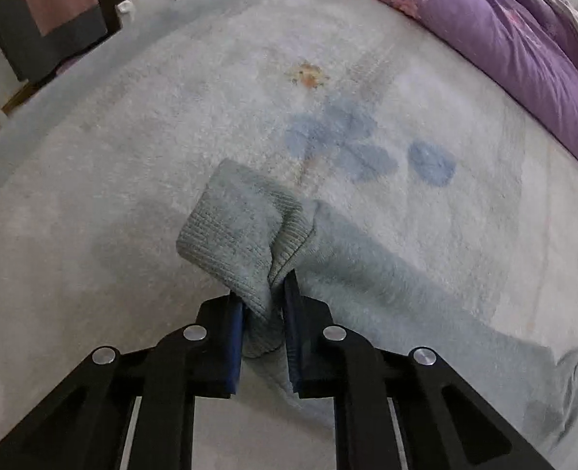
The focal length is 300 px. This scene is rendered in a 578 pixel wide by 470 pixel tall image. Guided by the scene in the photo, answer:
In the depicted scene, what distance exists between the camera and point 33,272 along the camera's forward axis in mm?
168

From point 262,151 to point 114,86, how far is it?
16.8 centimetres

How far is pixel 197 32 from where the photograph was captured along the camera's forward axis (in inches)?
10.25

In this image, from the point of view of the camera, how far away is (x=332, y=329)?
0.082m

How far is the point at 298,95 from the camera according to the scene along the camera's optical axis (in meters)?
0.248

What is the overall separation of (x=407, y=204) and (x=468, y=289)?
0.297ft

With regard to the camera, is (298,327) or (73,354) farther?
(73,354)

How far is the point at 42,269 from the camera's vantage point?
170mm

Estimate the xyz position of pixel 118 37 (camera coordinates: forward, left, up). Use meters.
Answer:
(0.248, 0.201, 0.231)

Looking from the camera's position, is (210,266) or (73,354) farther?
(73,354)

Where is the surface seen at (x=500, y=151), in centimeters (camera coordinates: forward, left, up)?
(27.8, -25.8, 9.0)

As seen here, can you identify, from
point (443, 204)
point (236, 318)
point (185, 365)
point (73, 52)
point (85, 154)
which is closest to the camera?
point (185, 365)

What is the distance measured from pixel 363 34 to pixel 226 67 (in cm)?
18.9

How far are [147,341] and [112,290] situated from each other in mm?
43

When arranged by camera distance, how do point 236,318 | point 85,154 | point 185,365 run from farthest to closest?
point 85,154, point 236,318, point 185,365

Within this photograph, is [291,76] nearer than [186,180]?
No

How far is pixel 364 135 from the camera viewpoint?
24.6 cm

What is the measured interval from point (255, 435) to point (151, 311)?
0.107 metres

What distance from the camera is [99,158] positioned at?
0.202 m

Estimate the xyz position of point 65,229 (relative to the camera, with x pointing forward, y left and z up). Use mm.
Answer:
(182, 173, -1)

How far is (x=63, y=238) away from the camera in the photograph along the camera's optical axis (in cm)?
18.0

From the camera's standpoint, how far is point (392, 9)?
0.348m

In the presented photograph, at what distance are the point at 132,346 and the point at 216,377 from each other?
13.8 cm
